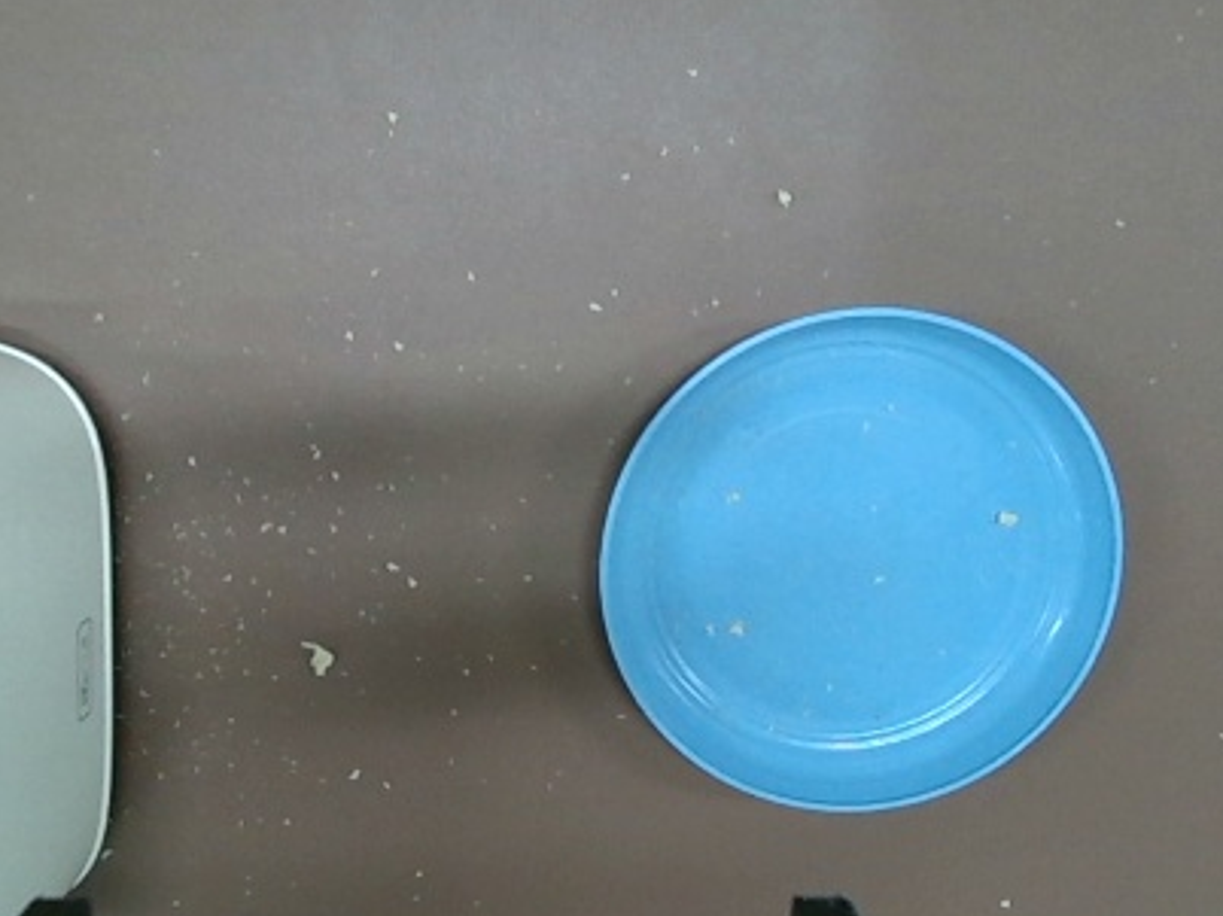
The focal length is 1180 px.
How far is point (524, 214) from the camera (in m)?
0.442
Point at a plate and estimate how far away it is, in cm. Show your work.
Pixel: (865, 546)
Endpoints: (603, 558), (1121, 558)
Span in the image = 1121 - 603 = 518 px
Real span ≈ 19.8 cm
Depth = focal length * real span / span in the image = 1180 * 19.8 / 518 = 45.1 cm
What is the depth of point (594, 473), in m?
0.462
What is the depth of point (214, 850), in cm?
49.0
